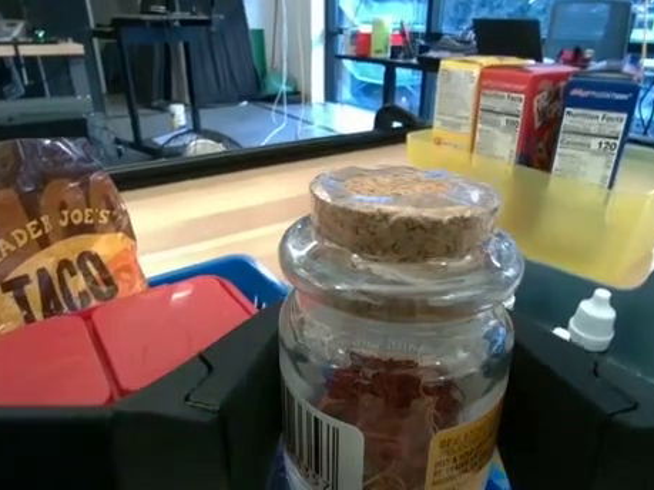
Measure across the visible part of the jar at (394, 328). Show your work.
Physical size ~ 3.9 cm
Endpoints: (279, 328), (512, 328)
Apparent size = 512 - 279 = 233 px
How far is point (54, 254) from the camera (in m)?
0.143
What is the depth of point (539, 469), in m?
0.073
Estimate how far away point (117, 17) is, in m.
2.814
